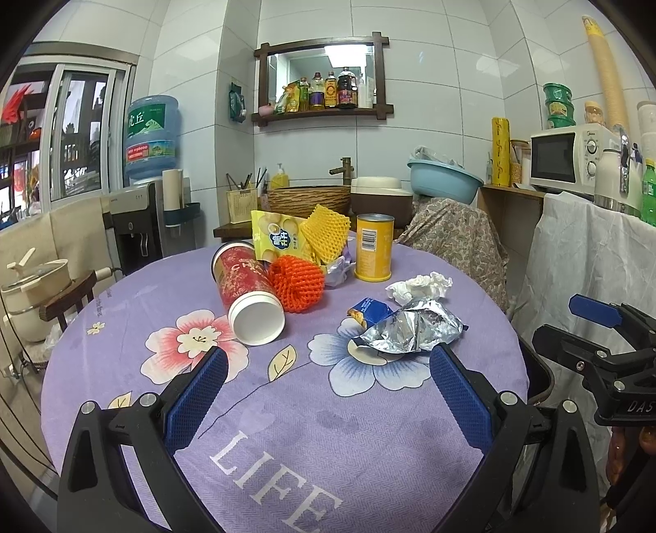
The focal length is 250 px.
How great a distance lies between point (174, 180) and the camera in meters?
0.803

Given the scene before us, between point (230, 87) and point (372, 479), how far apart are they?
142.5 centimetres

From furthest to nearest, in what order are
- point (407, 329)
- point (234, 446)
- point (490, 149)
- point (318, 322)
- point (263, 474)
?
point (490, 149)
point (318, 322)
point (407, 329)
point (234, 446)
point (263, 474)

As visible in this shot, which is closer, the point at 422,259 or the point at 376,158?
the point at 422,259

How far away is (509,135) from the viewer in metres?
0.850

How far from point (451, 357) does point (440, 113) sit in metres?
1.436

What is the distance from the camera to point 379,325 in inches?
10.05

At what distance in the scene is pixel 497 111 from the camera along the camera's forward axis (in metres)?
0.963

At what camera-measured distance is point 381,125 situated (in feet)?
3.753

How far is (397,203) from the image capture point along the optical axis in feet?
2.756

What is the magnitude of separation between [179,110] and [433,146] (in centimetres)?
132.1

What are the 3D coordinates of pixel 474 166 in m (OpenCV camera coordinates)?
(0.807, -0.603, 1.127)

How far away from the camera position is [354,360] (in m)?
0.254

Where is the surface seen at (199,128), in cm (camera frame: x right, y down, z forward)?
(-59.4, -67.2, 90.1)

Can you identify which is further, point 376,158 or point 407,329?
point 376,158

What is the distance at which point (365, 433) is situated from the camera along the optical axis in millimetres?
171

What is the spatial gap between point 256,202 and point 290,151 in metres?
0.391

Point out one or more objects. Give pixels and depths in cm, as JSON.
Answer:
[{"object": "tabletop", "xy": [369, 431], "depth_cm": 17.3}]
